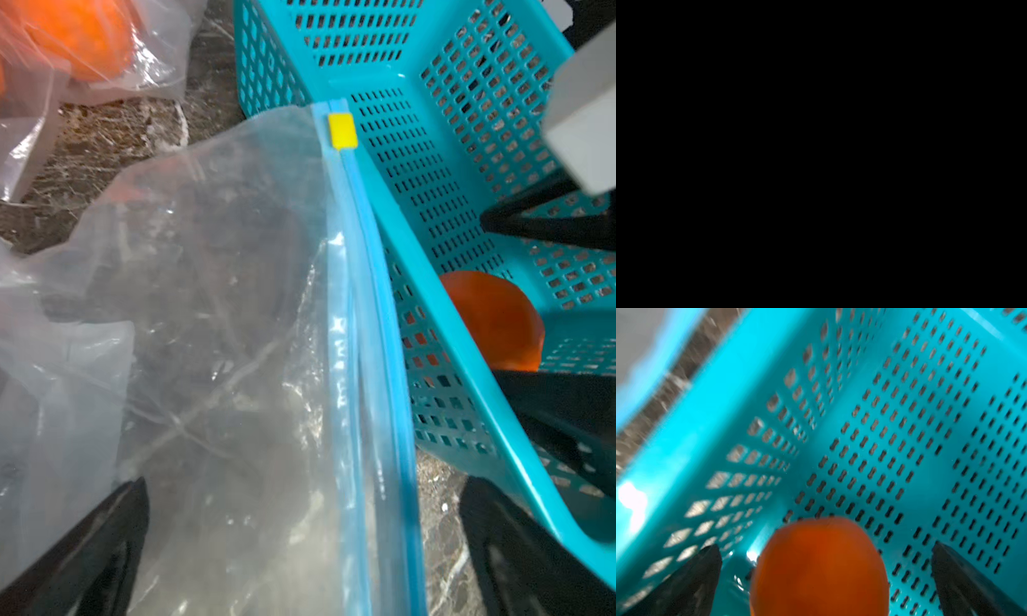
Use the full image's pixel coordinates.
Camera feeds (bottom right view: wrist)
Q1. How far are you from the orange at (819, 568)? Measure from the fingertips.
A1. roughly 0.5 cm

